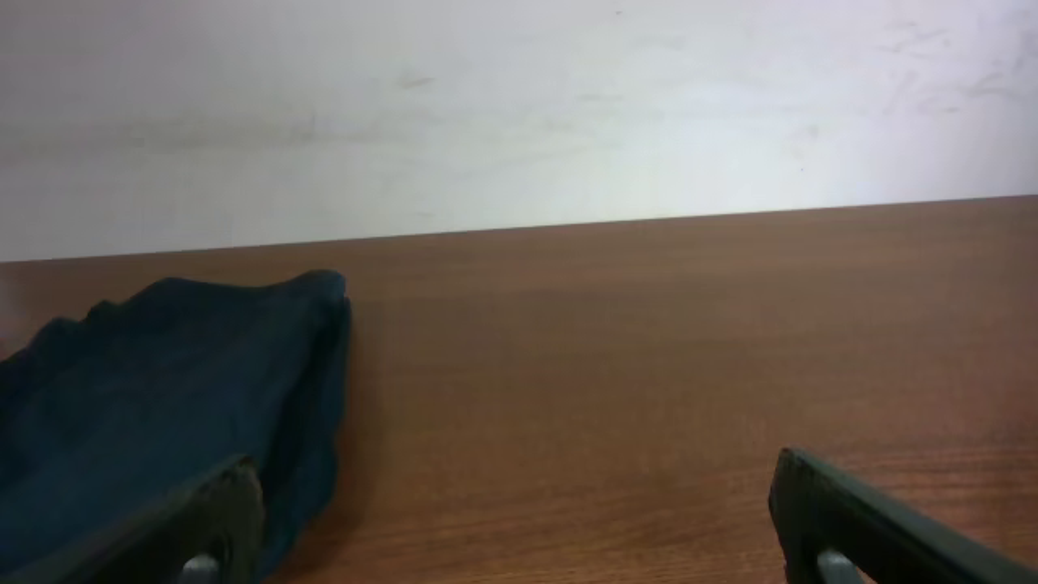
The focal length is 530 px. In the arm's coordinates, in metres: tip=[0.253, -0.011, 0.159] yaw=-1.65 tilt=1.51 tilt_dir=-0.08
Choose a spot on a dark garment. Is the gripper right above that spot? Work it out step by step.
Dark garment: at (192, 378)
Where the gripper would land: below the picture
Offset right in the picture ≈ -0.208 m
Offset up in the picture ≈ 0.189 m
Picture right, in the arm's axes = (cos(yaw), sin(yaw)) = (cos(-1.65), sin(-1.65)) = (-0.079, -0.997)
Picture up, in the arm's axes = (-sin(yaw), cos(yaw)) = (0.997, -0.079)
Move = offset right · picture right + offset up · picture up = -0.208 · (-0.079, -0.997) + 0.189 · (0.997, -0.079) = (0.205, 0.192) m
Goal = tip + move = (0.253, -0.011) + (0.205, 0.192) = (0.458, 0.181) m
Distance to move = √(0.205² + 0.192²) = 0.281 m
Lined up (within 0.02 m)? 0.281 ≥ 0.02, so no
